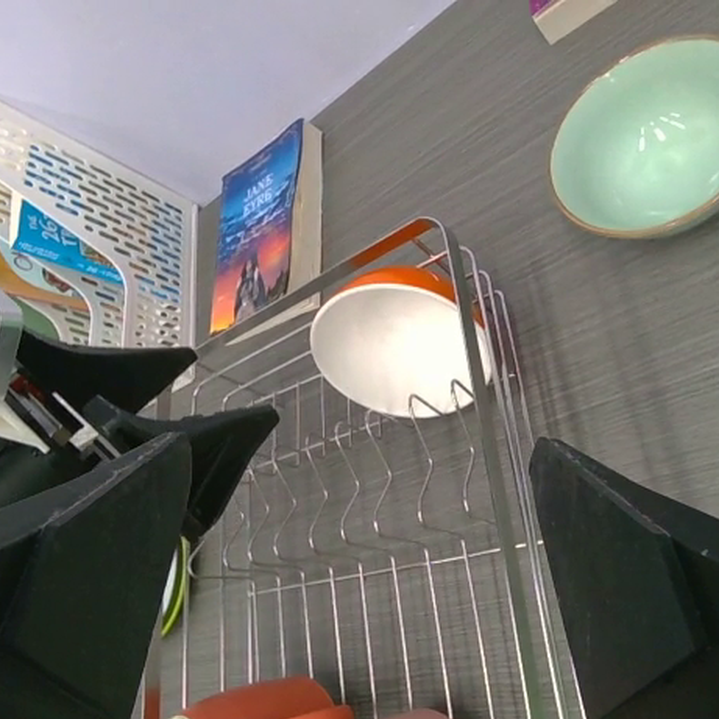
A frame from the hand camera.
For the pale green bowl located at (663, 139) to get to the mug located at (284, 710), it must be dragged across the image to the left.
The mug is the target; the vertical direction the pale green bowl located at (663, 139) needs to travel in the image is down.
